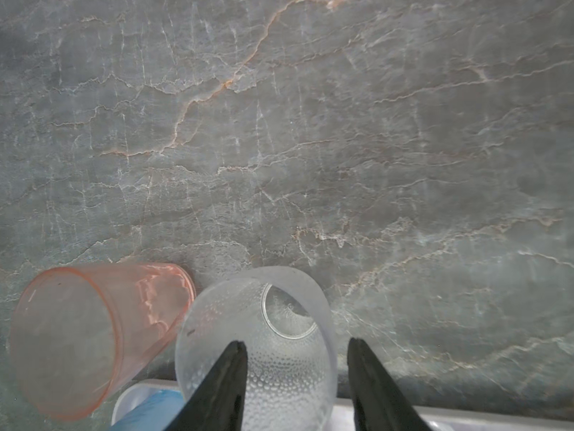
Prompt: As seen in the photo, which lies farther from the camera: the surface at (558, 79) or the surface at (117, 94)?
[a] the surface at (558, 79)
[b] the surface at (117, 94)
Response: b

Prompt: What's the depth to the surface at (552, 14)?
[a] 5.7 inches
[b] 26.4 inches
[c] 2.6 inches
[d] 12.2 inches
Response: a

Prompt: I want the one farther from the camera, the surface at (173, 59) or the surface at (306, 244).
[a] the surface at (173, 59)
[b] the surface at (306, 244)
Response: a

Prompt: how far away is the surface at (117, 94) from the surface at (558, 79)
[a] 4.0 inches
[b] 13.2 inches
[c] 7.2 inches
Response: b

